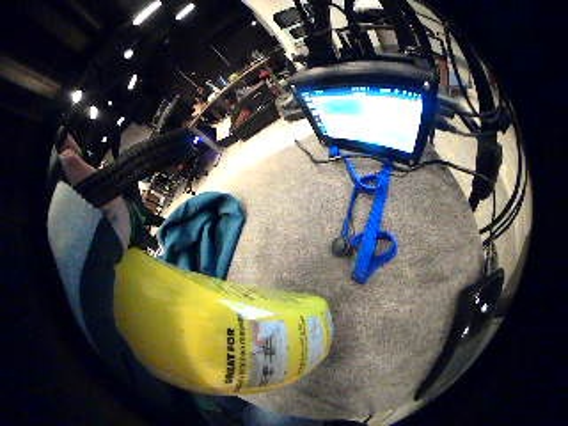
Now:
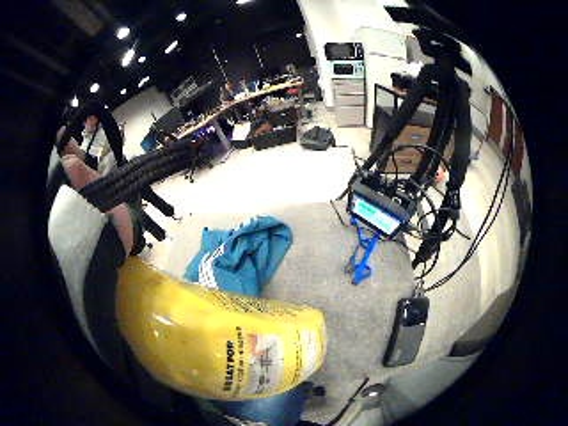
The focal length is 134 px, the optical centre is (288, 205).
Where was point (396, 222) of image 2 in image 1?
moved
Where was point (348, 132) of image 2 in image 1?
hidden
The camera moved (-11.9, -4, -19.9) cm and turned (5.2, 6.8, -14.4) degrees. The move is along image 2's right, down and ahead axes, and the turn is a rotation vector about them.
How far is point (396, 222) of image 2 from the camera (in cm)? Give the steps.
Match in image 1: it moved, so can't triangulate
Estimated depth ≈ 20.1 cm
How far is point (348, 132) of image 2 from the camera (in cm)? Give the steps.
Match in image 1: hidden, so can't triangulate
Estimated depth ≈ 157.9 cm
